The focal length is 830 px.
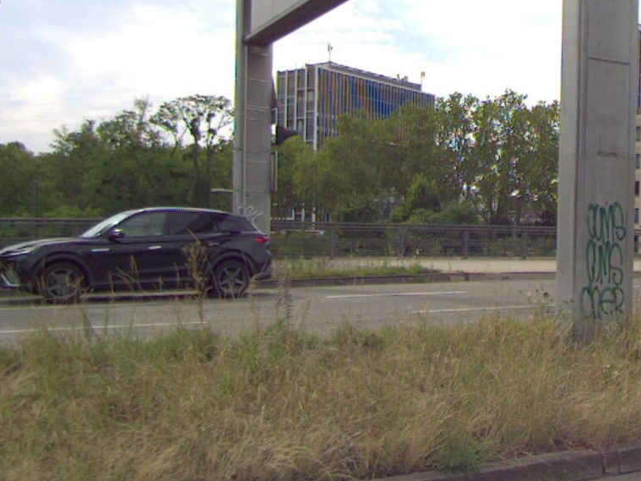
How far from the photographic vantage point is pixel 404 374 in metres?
5.45

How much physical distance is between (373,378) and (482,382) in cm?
79

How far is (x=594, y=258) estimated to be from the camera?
313 inches

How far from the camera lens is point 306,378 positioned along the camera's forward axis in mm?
6097

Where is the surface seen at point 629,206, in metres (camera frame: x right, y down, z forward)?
(3.17, -0.34, 8.14)

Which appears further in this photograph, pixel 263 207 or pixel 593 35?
pixel 263 207

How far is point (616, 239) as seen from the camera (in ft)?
26.5

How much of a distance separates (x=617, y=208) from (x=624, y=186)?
0.23m

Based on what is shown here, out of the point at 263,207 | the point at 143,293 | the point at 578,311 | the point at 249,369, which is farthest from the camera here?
the point at 263,207

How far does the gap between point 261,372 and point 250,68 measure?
14.0 m

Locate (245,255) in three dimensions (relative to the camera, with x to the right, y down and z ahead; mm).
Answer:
(-1311, 266, 15840)

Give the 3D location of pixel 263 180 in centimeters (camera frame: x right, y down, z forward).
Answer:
(-120, -133, 1960)

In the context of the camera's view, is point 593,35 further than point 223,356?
Yes

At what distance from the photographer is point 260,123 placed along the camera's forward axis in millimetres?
19498

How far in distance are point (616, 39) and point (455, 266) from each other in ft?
42.6

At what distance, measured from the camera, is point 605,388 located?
5387 mm

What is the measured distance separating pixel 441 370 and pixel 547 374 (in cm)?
82

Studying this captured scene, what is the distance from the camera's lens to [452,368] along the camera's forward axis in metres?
6.34

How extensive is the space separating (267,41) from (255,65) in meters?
0.63

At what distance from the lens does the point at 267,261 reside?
1607 centimetres

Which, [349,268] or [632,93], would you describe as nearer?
[632,93]

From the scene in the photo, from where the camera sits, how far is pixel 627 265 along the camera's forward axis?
26.8 ft

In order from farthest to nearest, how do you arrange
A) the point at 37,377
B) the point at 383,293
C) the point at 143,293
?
the point at 143,293 > the point at 383,293 > the point at 37,377
